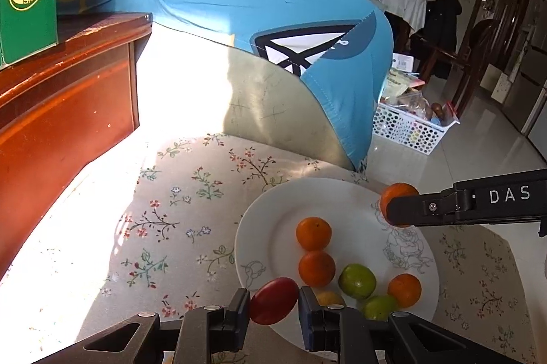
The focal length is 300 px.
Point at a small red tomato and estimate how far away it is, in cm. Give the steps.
Position in the image: (274, 300)
Edge pixels: (261, 287), (286, 316)
Size in the image = sqrt((286 - 261)**2 + (316 - 287)**2) = 38 px
Real size ~ 2.0 cm
Distance = focal length * real size / size in the image = 300 * 2.0 / 38 = 15.8 cm
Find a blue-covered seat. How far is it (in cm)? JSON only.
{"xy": [316, 66], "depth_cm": 29.2}
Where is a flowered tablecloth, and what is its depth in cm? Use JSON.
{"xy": [180, 226], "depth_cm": 27.7}
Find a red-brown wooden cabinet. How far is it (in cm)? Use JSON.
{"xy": [36, 126], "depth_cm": 20.4}
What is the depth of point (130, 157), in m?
0.328
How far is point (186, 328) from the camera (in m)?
0.086
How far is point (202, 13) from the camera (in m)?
0.275
